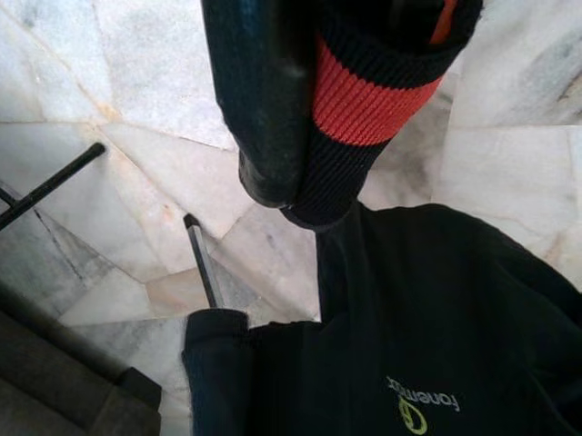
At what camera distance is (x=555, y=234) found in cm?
76.3

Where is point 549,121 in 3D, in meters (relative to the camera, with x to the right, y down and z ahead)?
(0.467, -0.189, 0.646)

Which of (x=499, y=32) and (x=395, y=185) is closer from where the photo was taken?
(x=499, y=32)

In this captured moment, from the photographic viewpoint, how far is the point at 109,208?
78.6 centimetres

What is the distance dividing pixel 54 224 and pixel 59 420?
0.429 metres

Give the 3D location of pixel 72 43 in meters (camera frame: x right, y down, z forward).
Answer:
(-0.379, -0.320, 0.629)

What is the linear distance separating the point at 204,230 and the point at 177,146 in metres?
0.189

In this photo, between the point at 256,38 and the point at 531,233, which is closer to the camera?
the point at 256,38

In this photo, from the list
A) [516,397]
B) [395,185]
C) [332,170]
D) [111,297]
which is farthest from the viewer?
[111,297]

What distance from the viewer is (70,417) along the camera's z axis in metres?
0.814

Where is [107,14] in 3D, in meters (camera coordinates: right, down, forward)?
(-0.305, -0.356, 0.604)

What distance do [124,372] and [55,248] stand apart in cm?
40.4

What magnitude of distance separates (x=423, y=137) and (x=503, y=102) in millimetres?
145

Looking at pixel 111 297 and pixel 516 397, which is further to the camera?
pixel 111 297

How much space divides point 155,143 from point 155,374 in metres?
0.679

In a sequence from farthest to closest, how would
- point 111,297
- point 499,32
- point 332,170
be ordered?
point 111,297 → point 499,32 → point 332,170

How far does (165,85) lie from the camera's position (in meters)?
0.651

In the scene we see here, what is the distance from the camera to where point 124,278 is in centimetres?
87.3

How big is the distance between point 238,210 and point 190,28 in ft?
1.129

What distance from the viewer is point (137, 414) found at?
36.62 inches

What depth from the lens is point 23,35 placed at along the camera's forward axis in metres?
0.629

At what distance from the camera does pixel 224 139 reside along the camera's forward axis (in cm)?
69.2

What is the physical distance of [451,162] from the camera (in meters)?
0.688
